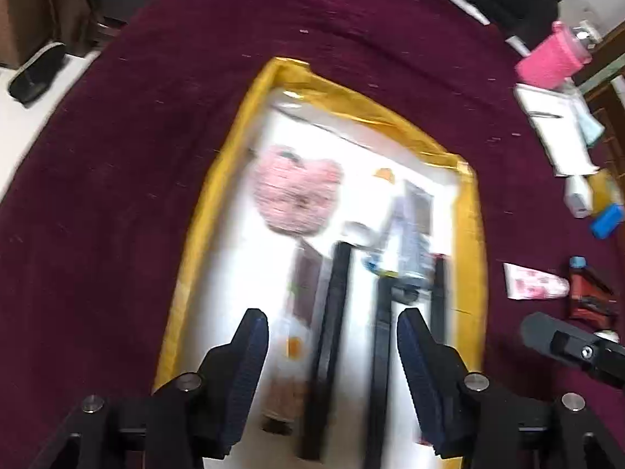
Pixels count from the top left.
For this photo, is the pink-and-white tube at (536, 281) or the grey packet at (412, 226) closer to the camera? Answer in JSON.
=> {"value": "grey packet"}
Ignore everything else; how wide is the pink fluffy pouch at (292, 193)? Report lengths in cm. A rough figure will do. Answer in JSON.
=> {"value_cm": 5}
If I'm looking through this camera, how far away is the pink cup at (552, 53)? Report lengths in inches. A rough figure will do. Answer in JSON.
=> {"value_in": 17}
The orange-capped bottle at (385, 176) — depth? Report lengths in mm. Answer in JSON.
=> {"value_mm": 243}
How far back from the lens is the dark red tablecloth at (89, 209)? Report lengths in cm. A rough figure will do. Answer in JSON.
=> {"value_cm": 16}
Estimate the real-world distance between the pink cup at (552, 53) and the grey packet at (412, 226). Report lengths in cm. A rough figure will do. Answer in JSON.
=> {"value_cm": 49}
